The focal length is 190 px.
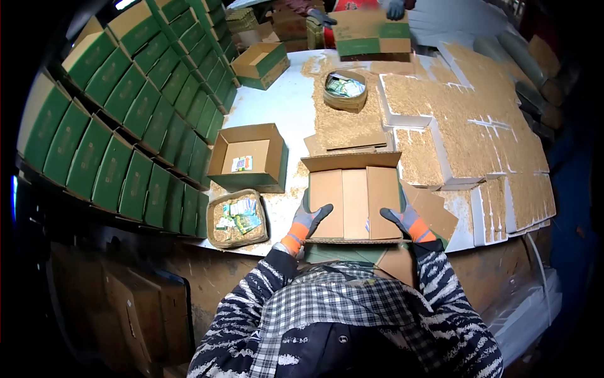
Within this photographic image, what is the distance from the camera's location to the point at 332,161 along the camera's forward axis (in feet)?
1.598

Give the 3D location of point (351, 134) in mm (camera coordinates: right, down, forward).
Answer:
(161, -204, 726)

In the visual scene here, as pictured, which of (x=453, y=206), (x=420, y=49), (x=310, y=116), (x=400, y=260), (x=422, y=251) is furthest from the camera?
(x=420, y=49)

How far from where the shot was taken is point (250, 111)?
90.5cm

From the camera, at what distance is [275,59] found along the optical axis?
84.9 centimetres

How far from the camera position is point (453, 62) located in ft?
2.405

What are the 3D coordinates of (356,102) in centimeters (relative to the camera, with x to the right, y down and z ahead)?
(19.0, -34.5, 72.4)

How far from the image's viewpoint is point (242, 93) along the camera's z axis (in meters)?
0.974

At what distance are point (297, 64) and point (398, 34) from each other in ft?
2.019

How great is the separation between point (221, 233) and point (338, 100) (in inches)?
27.31

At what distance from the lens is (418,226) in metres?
0.417

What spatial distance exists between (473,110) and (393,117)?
0.434 m

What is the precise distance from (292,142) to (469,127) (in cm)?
77.0

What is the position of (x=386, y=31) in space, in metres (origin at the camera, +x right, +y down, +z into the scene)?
(0.398, -0.811, 0.705)

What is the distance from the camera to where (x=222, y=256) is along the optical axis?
1.427 meters

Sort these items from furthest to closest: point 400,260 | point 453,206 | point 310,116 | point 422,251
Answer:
1. point 310,116
2. point 453,206
3. point 400,260
4. point 422,251

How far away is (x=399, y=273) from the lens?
0.486 meters

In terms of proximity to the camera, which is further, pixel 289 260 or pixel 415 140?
pixel 415 140

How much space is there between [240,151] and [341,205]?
480mm

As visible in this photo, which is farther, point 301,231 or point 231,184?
point 231,184

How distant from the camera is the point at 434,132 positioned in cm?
62.1

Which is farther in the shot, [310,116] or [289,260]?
[310,116]

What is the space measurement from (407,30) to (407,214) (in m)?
0.975
